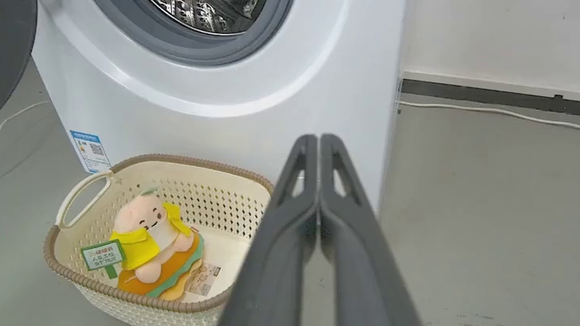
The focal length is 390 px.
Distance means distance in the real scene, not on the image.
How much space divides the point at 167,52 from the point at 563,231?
0.759m

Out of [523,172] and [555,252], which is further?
[523,172]

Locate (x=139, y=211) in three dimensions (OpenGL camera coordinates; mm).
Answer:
(-218, -68, -580)

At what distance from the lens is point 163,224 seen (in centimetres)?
60.0

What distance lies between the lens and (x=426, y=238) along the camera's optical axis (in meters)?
0.708

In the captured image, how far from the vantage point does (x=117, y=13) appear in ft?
1.858

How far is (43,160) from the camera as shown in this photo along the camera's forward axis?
0.935 m

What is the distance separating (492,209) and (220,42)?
596mm

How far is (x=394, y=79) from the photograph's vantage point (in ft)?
1.535

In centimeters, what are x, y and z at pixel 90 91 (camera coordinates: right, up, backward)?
(-34.2, 12.4, -66.6)

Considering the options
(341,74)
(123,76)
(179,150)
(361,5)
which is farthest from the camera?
(179,150)

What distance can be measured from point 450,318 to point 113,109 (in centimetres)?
64.4

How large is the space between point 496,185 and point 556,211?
0.117 m

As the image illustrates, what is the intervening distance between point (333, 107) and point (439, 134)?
511 mm

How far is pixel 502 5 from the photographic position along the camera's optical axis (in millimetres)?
836

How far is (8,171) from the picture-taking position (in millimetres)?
912

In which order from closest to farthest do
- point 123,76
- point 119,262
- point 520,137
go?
point 119,262 → point 123,76 → point 520,137

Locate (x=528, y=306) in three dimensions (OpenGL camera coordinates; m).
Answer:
(0.370, -0.223, -0.602)

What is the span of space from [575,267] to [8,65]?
945 millimetres

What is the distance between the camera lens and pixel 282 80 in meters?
0.540

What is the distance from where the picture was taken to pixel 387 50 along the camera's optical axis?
1.458 feet

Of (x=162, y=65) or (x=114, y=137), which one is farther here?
(x=114, y=137)

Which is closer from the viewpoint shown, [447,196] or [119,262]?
[119,262]
